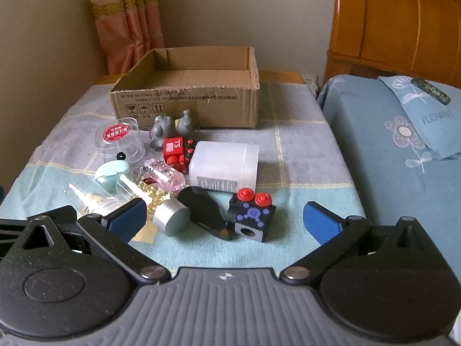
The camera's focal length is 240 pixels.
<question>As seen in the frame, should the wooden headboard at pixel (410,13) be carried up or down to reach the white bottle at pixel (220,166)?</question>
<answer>down</answer>
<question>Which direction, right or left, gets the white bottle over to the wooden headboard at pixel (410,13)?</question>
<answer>right</answer>
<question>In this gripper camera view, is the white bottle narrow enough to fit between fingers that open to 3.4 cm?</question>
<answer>no</answer>
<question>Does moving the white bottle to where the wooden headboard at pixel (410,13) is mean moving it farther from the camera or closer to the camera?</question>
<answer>farther</answer>
